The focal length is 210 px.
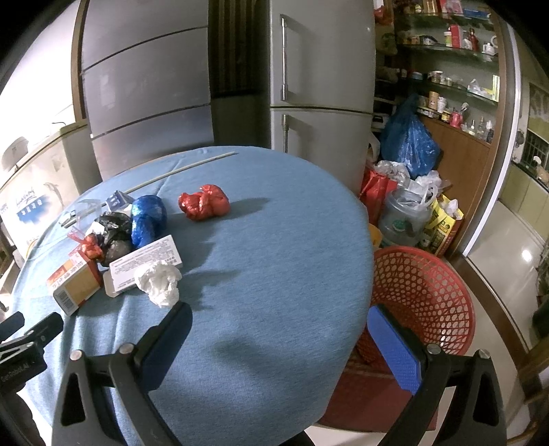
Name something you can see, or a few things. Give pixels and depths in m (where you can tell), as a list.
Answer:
- jar (408, 205): 0.876 m
- tissue (161, 281): 0.210 m
- red mesh basket (422, 294)

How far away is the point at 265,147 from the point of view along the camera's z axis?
0.980m

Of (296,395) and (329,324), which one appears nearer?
(296,395)

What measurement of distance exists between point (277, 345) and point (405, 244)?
3.233 ft

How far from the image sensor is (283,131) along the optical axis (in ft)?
2.610

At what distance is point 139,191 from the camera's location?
1.436ft

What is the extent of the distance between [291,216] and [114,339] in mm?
305

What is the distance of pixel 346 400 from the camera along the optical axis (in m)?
0.260

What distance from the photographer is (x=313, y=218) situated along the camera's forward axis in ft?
1.081

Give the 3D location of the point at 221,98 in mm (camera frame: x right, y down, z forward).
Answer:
(-363, -927, 1114)

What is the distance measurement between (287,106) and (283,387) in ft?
2.938

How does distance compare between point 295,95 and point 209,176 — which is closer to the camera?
point 209,176

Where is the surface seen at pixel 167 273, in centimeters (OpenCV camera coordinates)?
(-12.5, 3.8, 21.7)

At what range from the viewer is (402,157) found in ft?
3.465

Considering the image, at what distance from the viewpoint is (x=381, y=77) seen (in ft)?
2.991

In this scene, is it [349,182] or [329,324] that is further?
[349,182]

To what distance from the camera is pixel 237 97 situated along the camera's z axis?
1141mm

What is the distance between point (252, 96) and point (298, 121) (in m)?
0.624
